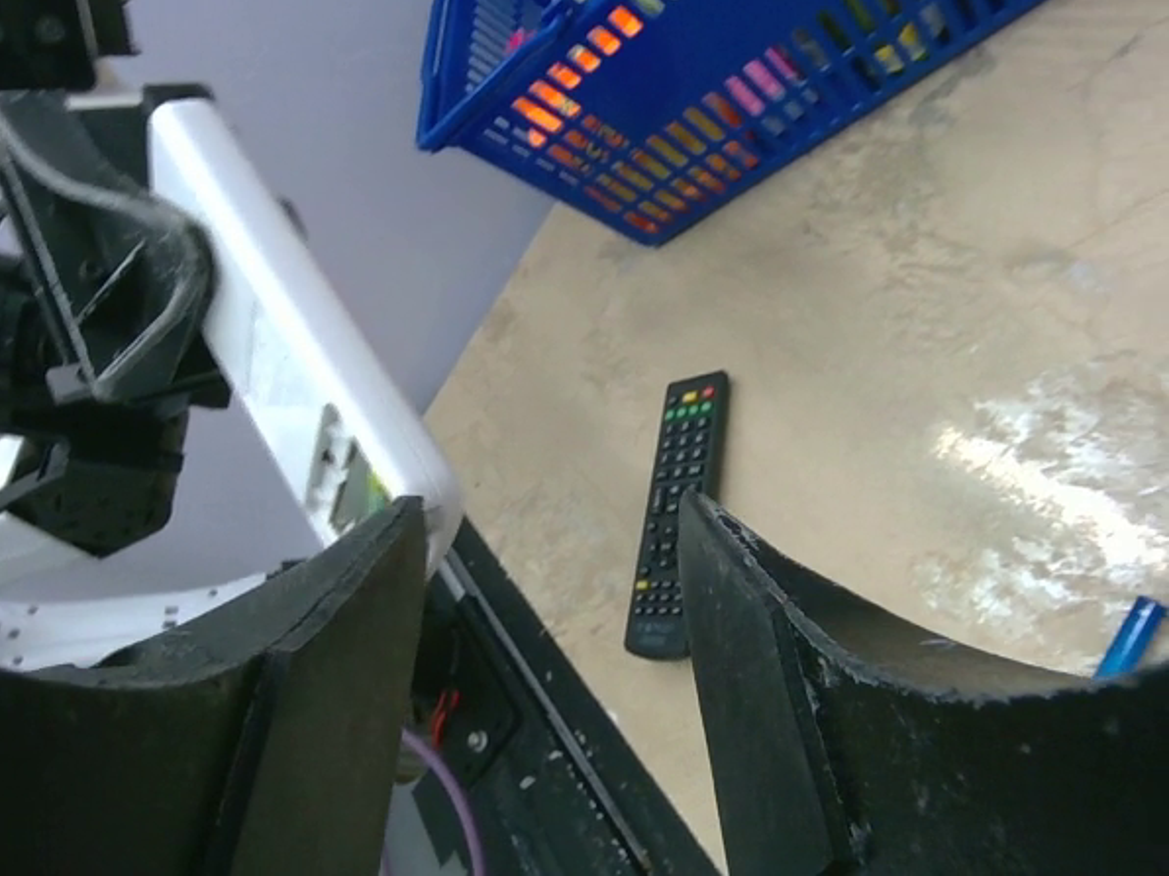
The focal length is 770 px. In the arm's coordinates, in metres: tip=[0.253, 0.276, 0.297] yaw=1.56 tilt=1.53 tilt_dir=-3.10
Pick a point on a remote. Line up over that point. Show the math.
Remote: pixel (695, 404)
Going straight down, the gripper lands at: (1050, 747)
Offset right in the image ≈ -0.129 m
Offset up in the image ≈ 0.226 m
Image right, in the arm's axes = (cos(yaw), sin(yaw)) = (cos(1.56), sin(1.56)) = (0.011, 1.000)
Image up, in the arm's axes = (-sin(yaw), cos(yaw)) = (-1.000, 0.011)
Move = offset right × image right + offset up × image up = -0.129 × (0.011, 1.000) + 0.226 × (-1.000, 0.011) = (-0.227, -0.127) m
Goal = tip + move = (0.253, 0.276) + (-0.227, -0.127) = (0.026, 0.149) m
Length of the move = √((-0.227)² + (-0.127)²) = 0.260 m
Lined up before moving (within 0.02 m)? 0.260 ≥ 0.02, so no
